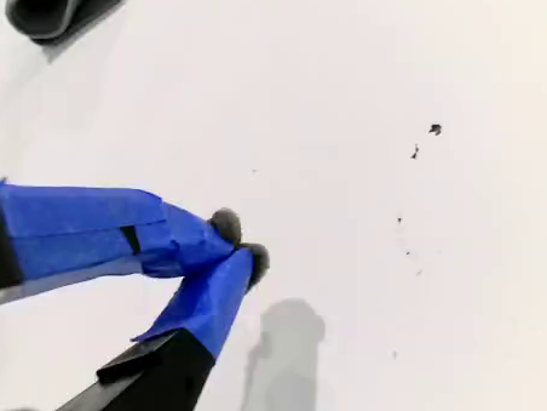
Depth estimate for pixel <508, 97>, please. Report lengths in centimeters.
about 14.7 centimeters
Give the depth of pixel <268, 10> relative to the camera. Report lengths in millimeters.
about 225 millimeters
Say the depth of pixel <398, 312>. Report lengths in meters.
about 0.144 meters
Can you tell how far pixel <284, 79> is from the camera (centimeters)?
about 20.3 centimeters
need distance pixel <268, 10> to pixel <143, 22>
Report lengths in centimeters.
about 8.5 centimeters
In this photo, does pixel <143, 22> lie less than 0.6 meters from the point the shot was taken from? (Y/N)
Y
